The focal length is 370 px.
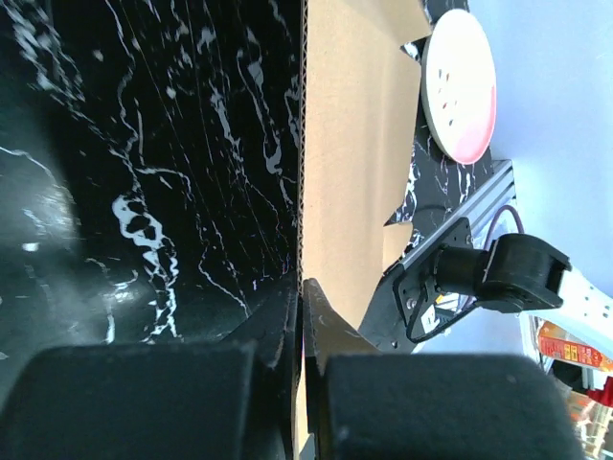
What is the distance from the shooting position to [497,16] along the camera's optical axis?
58.1cm

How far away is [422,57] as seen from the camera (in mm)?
470

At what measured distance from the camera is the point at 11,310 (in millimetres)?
213

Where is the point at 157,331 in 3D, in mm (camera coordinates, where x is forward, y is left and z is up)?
(271, 110, -71)

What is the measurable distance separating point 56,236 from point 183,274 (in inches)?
3.42

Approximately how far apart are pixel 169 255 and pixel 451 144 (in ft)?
1.37

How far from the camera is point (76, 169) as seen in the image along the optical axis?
0.756 ft

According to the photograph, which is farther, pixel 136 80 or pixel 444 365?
pixel 136 80

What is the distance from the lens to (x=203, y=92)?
28.3 cm

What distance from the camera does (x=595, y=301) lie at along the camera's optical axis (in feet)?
1.38

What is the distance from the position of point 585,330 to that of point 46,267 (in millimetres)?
521

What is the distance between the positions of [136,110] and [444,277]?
0.40 meters

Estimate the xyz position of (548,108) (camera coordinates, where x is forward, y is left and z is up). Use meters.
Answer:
(0.602, -0.392, 0.203)

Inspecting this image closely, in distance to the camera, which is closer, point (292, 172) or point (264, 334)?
point (264, 334)

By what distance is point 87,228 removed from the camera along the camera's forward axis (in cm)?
23.7

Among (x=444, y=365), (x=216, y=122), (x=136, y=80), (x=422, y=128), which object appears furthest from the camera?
(x=422, y=128)

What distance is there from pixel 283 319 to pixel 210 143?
0.22 m

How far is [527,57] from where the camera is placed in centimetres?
58.3

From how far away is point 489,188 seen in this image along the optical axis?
2.079 feet

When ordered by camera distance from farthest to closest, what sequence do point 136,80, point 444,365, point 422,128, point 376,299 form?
point 422,128 → point 376,299 → point 136,80 → point 444,365

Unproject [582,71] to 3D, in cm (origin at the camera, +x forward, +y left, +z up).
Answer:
(54.8, -40.8, 24.0)

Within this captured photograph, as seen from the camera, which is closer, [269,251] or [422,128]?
[269,251]

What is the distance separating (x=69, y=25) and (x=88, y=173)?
3.50 inches
